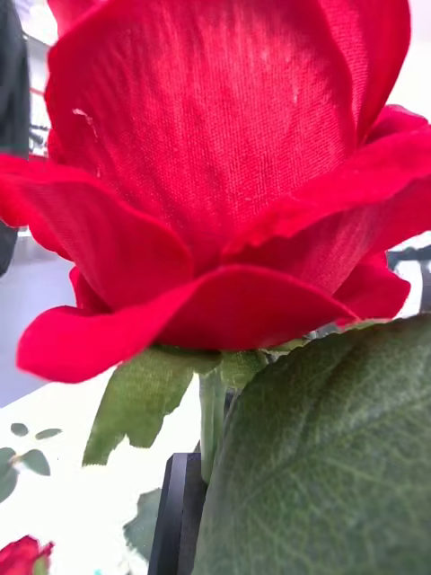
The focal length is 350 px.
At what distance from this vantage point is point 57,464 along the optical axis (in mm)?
510

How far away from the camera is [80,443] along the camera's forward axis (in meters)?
0.557

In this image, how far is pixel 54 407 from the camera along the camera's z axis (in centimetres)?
61.8

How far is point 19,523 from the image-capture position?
42.2cm

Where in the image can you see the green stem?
(212, 422)

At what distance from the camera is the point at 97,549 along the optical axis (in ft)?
1.360

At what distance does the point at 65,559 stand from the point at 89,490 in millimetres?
91

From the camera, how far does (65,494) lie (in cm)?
47.0

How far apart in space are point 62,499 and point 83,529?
0.177 ft

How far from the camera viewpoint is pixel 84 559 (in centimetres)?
40.2

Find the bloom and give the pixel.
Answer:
(224, 180)

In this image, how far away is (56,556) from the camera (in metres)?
0.397

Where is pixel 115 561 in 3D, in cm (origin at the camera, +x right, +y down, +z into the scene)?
(-11.5, 32.1, 40.8)

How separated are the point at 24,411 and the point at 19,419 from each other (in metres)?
0.020

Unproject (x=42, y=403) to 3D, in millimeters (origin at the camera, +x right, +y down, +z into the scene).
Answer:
(-303, 207, 621)
